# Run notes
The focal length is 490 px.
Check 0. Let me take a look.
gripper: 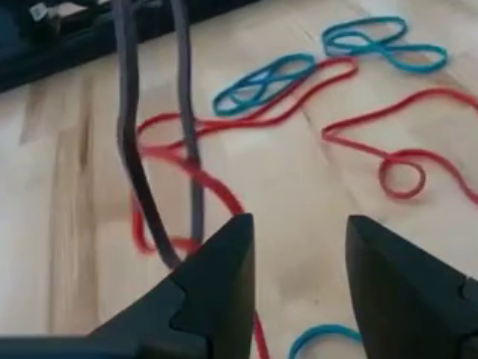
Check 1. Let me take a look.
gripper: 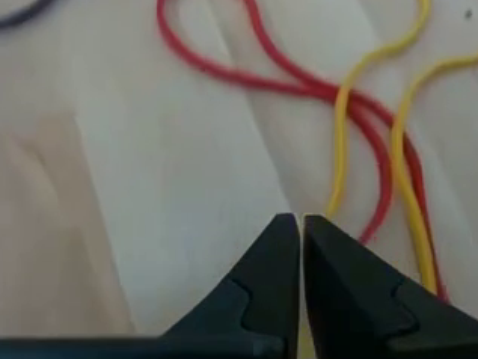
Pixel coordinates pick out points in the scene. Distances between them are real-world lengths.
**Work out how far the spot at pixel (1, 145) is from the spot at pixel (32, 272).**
About 0.031 metres

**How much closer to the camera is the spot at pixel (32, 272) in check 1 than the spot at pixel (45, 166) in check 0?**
0.198 metres

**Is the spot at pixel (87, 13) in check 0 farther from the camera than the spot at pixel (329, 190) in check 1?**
Yes

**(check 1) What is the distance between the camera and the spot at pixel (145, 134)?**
About 0.123 metres

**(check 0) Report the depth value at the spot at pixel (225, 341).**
About 0.067 metres

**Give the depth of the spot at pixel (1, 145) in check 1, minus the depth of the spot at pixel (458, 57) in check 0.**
-0.159 metres

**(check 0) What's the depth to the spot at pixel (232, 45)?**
About 0.361 metres

